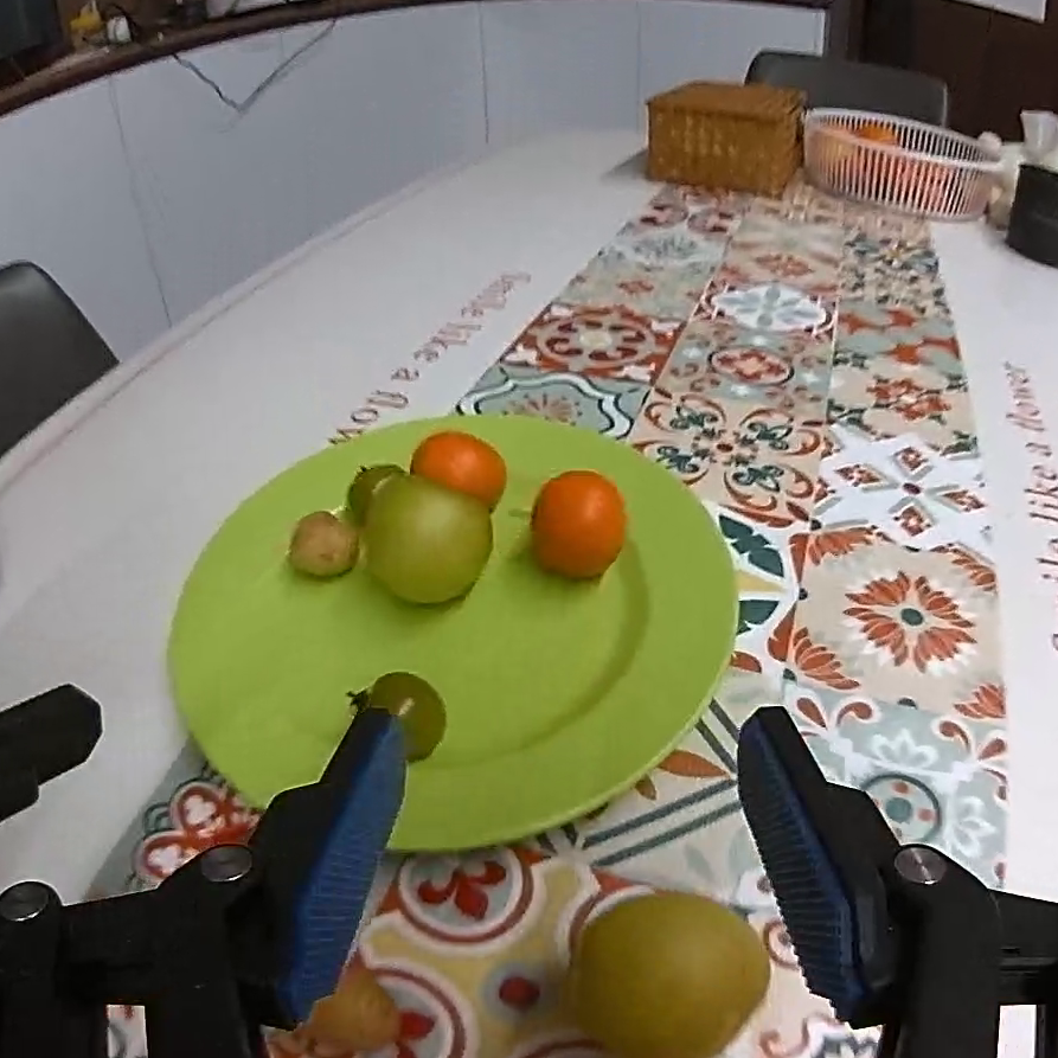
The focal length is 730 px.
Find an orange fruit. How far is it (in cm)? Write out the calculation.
Pixel: (576, 525)
Endpoints: (578, 470), (578, 577)
Apparent size = 577 - 470 = 107 px
Actual size ≈ 4.0 cm
Depth = focal length * actual size / apparent size = 730 * 4.0 / 107 = 27.3 cm
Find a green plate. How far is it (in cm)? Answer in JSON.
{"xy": [570, 685], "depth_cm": 25.2}
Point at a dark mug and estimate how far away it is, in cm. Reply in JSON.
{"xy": [1050, 210], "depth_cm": 57.5}
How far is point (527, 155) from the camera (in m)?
0.862
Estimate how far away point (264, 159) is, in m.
1.101
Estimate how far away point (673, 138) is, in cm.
70.5
